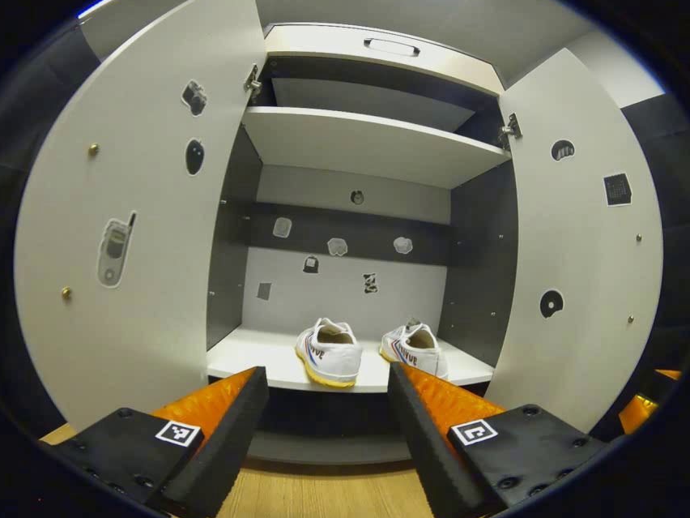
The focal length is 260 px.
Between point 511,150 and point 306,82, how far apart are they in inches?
16.67

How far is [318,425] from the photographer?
41.4cm

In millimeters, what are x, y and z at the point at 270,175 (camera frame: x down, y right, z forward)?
(-224, -173, 565)

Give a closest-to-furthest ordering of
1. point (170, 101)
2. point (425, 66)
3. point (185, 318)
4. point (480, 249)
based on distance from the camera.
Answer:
point (170, 101), point (185, 318), point (425, 66), point (480, 249)

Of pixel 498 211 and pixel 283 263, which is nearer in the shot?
pixel 498 211

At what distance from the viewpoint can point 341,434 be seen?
38.9 centimetres

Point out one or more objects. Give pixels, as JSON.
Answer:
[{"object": "handle", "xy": [391, 47]}]

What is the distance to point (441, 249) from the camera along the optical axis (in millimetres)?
622

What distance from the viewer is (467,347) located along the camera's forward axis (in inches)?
18.32

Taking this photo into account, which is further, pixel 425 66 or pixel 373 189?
pixel 373 189

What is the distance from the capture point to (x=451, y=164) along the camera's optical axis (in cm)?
47.9

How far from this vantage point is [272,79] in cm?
39.2

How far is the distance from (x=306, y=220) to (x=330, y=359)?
1.256 ft

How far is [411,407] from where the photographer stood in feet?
0.321

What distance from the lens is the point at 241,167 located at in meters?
0.399

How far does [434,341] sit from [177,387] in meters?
0.336

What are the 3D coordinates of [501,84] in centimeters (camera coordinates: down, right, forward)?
(-39.3, 32.9, 33.5)

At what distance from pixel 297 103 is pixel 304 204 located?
0.282m
